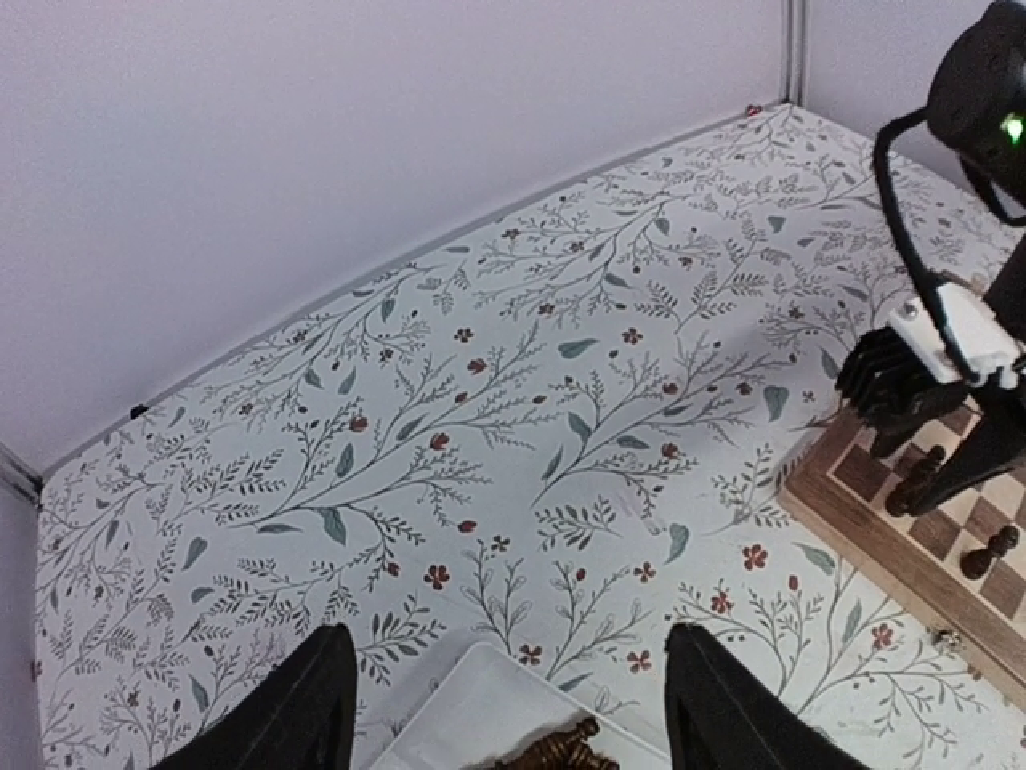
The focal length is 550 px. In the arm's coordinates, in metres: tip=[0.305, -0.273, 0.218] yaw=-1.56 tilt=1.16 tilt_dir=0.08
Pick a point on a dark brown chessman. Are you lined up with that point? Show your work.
Dark brown chessman: at (906, 488)
Where the gripper would land if it went straight down: (575, 727)
Gap right in the image ≈ 0.203 m
Gap up in the image ≈ 0.096 m
Image right, in the arm's axes = (cos(yaw), sin(yaw)) = (cos(-1.56), sin(-1.56)) = (0.011, -1.000)
Image up, in the arm's axes = (-sin(yaw), cos(yaw)) = (1.000, 0.011)
Move = gap right × image right + gap up × image up = 0.203 × (0.011, -1.000) + 0.096 × (1.000, 0.011) = (0.098, -0.202) m
New position = tip + move = (0.305, -0.273) + (0.098, -0.202) = (0.403, -0.475) m
Distance to move = √(0.098² + (-0.202)²) = 0.225 m
Lined up (within 0.02 m)? 0.225 ≥ 0.02, so no
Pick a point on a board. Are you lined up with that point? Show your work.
Board: at (836, 493)
Where the gripper would land if it went straight down: (575, 727)
Gap right in the image ≈ 0.166 m
Gap up in the image ≈ 0.111 m
Image right, in the arm's axes = (cos(yaw), sin(yaw)) = (cos(-1.56), sin(-1.56)) = (0.011, -1.000)
Image up, in the arm's axes = (-sin(yaw), cos(yaw)) = (1.000, 0.011)
Move = gap right × image right + gap up × image up = 0.166 × (0.011, -1.000) + 0.111 × (1.000, 0.011) = (0.113, -0.165) m
New position = tip + move = (0.305, -0.273) + (0.113, -0.165) = (0.418, -0.438) m
Distance to move = √(0.113² + (-0.165)²) = 0.200 m
Lined up (within 0.02 m)? 0.200 ≥ 0.02, so no
